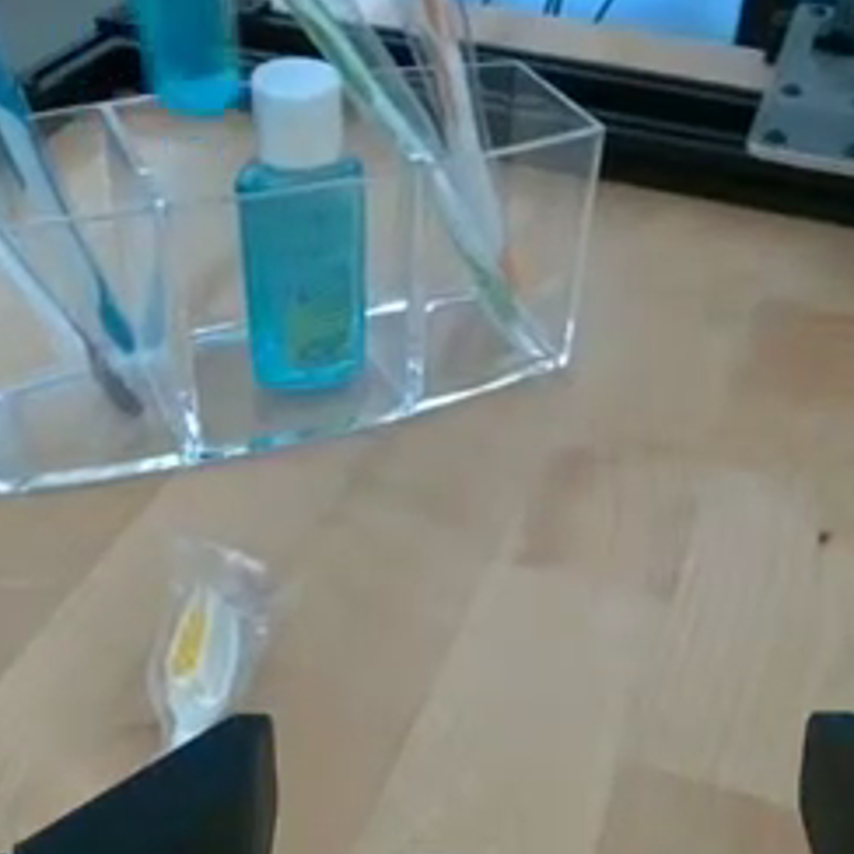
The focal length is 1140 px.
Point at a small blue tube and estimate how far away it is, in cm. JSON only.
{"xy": [183, 64], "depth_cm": 25.5}
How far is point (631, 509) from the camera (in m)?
0.315
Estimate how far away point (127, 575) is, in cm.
29.0
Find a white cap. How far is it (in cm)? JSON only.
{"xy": [292, 85], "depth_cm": 28.3}
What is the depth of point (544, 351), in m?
0.364
